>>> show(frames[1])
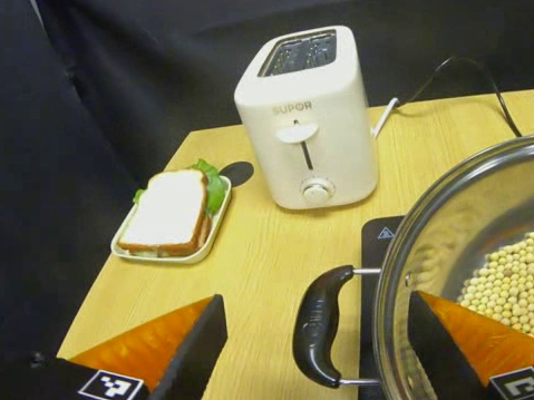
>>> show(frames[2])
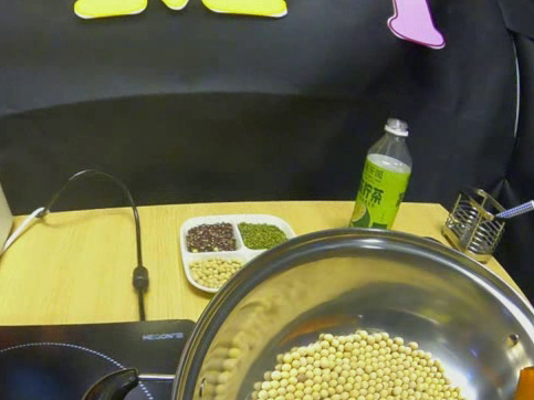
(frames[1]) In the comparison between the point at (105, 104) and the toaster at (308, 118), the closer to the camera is the toaster at (308, 118).
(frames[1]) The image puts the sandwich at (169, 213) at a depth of 0.366 m.
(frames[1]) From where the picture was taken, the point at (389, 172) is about 0.383 m away.
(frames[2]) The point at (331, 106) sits 0.610 m from the camera.
